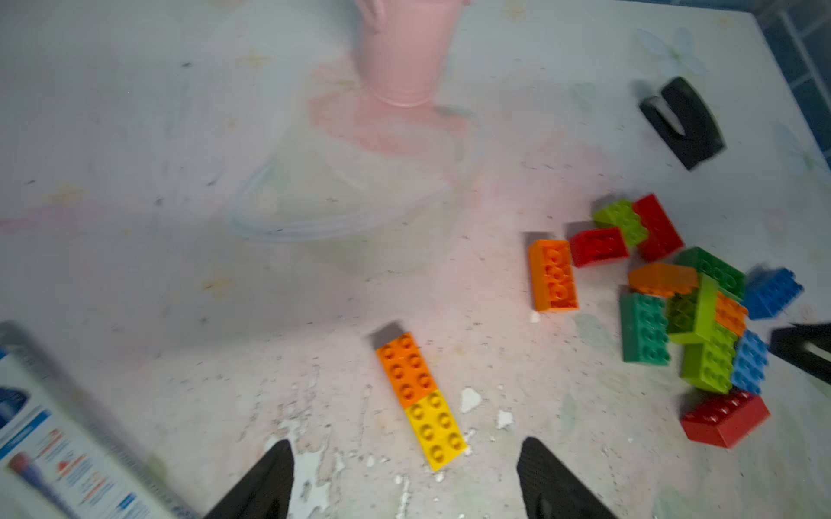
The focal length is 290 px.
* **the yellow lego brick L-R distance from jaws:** right 0.024 m
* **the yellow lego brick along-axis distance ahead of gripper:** 0.090 m
